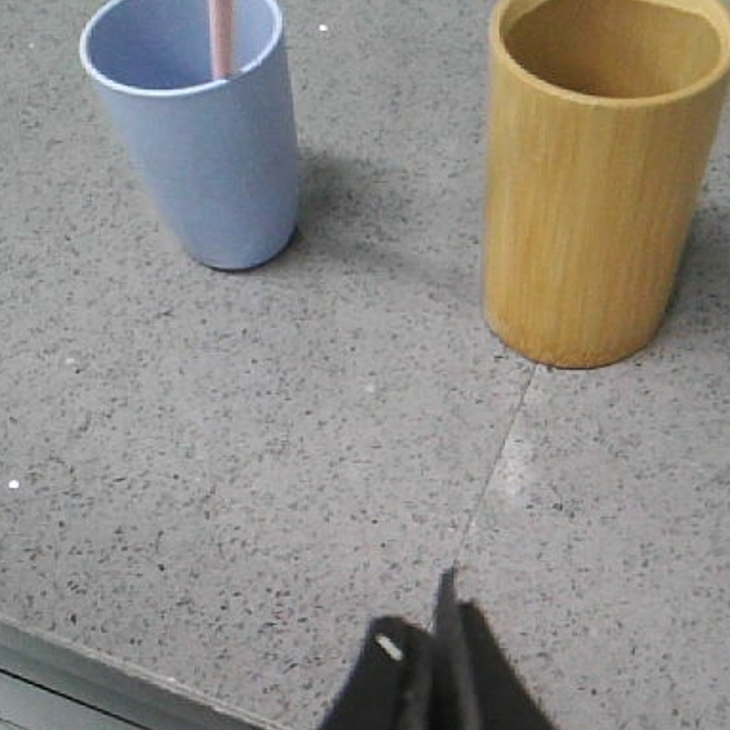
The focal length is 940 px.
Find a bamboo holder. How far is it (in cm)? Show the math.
Location: (605, 79)
Edge pixels: (488, 176), (700, 181)
Apparent size = √((700 − 488)² + (181 − 176)²) = 212 px
Real size ≈ 7.4 cm
Depth = focal length × real size / apparent size = 940 × 7.4 / 212 = 32.8 cm
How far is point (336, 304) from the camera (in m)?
0.423
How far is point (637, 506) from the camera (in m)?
0.357
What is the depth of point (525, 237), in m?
0.346
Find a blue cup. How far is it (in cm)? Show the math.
Location: (212, 145)
Edge pixels: (123, 138), (292, 117)
Apparent size = √((292 − 123)² + (138 − 117)²) = 170 px
Real size ≈ 6.7 cm
Depth = focal length × real size / apparent size = 940 × 6.7 / 170 = 37.0 cm
